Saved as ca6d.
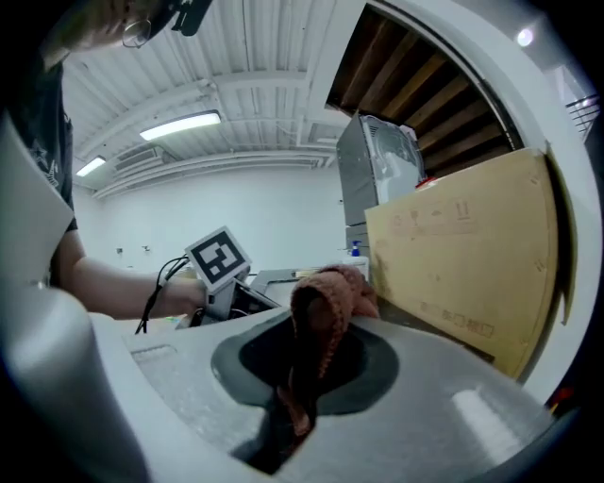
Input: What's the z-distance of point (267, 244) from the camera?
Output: approximately 8.5 ft
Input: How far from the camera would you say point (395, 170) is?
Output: approximately 2.7 ft
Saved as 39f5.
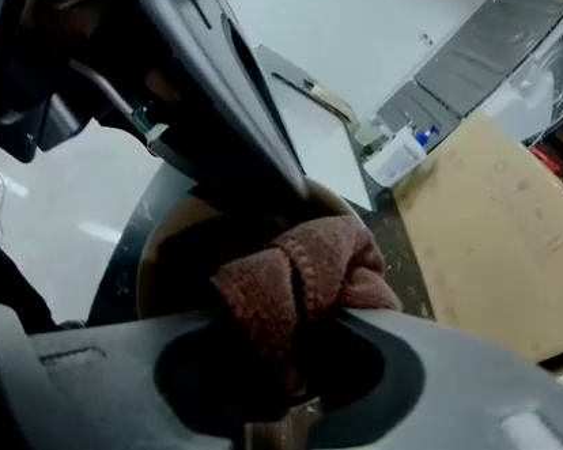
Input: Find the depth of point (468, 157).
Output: approximately 1.2 ft
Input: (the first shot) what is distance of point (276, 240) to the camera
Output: approximately 8.6 ft
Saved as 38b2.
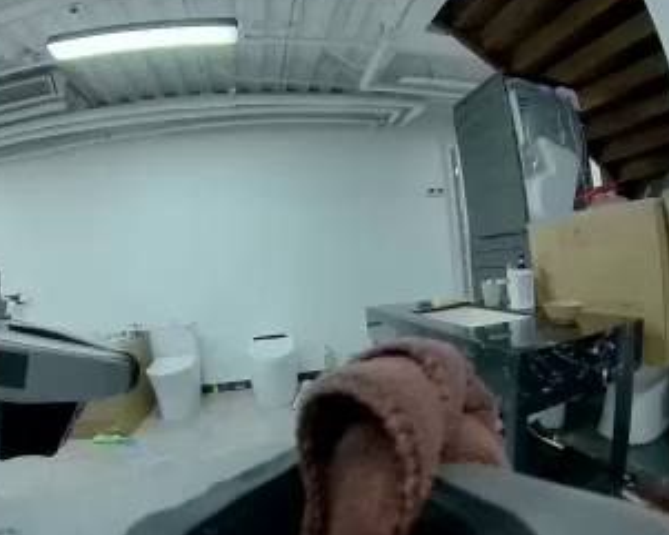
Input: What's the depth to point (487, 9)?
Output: approximately 6.2 ft
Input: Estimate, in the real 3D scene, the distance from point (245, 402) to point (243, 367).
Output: approximately 1.3 ft
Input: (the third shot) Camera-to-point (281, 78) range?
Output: approximately 9.9 ft
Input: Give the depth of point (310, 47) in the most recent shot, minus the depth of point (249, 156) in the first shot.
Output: 1.1 ft
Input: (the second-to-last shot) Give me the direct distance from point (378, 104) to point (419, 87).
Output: approximately 5.8 ft
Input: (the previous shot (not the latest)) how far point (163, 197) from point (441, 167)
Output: approximately 1.9 ft
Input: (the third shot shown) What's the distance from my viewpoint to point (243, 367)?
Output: approximately 9.9 ft
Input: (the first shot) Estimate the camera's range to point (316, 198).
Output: approximately 9.1 ft
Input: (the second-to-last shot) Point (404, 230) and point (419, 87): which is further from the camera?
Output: point (419, 87)
